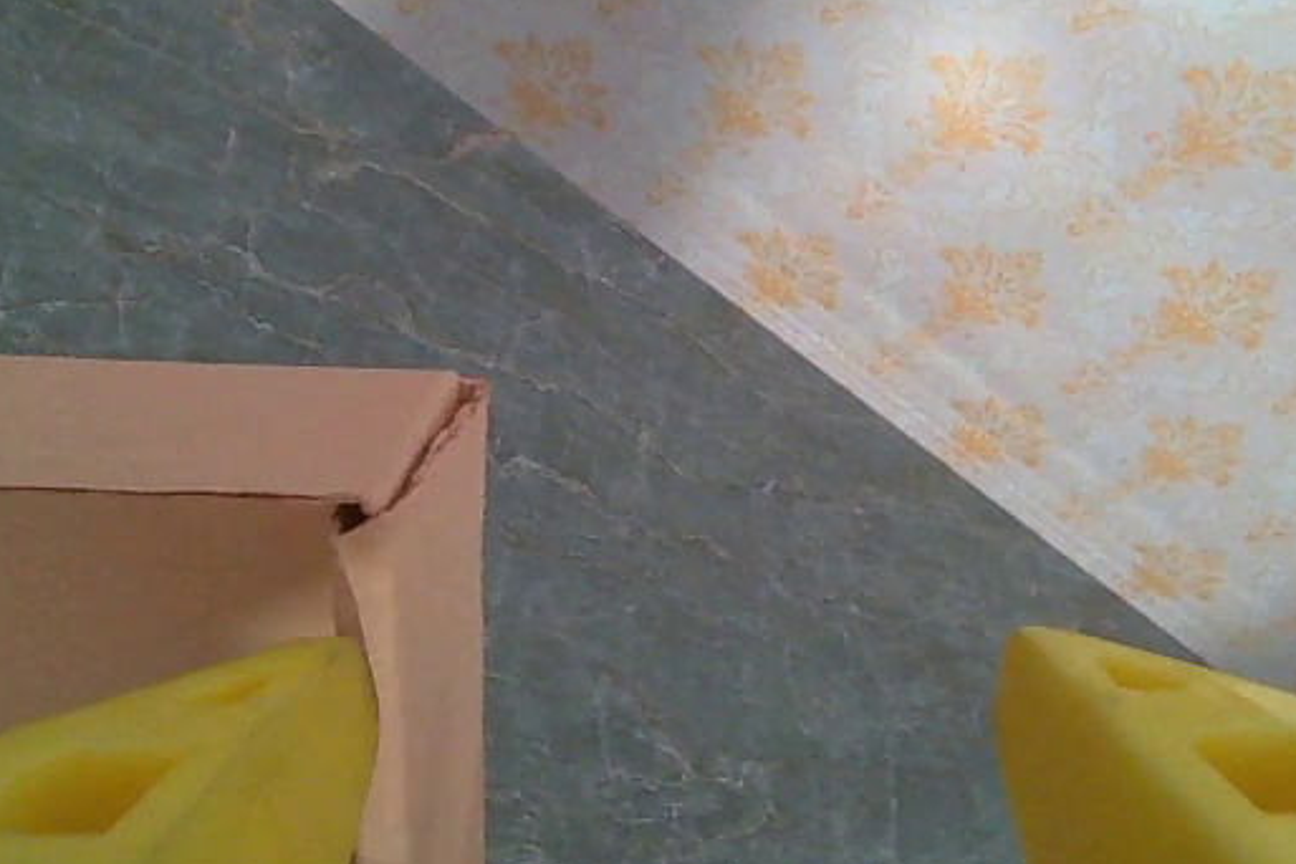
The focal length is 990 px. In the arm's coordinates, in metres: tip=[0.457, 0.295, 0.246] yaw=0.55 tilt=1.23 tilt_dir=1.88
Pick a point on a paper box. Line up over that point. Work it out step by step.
Paper box: pixel (312, 514)
Spot straight below the gripper: below the picture
Offset right in the picture ≈ -0.033 m
Offset up in the picture ≈ 0.012 m
Picture right, in the arm's axes = (cos(yaw), sin(yaw)) = (cos(0.55), sin(0.55)) = (0.853, 0.523)
Picture up, in the arm's axes = (-sin(yaw), cos(yaw)) = (-0.523, 0.853)
Move = offset right × picture right + offset up × picture up = -0.033 × (0.853, 0.523) + 0.012 × (-0.523, 0.853) = (-0.034, -0.007) m
Target = tip + move = (0.457, 0.295) + (-0.034, -0.007) = (0.423, 0.288) m
Distance to move = √((-0.034)² + (-0.007)²) = 0.035 m
Lined up to begin with (within 0.02 m)? 0.035 ≥ 0.02, so no
